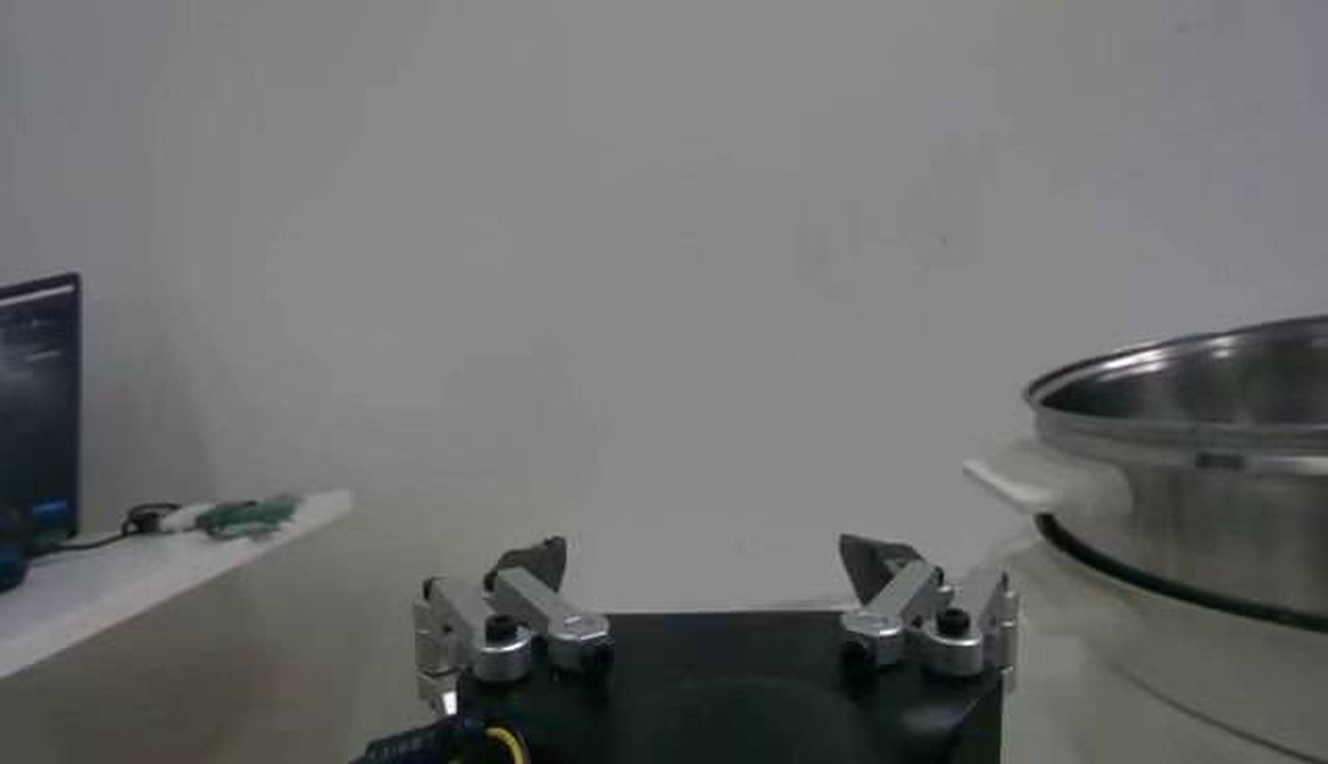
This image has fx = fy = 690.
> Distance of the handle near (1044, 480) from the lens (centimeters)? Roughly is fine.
31
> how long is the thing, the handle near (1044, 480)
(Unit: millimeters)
79
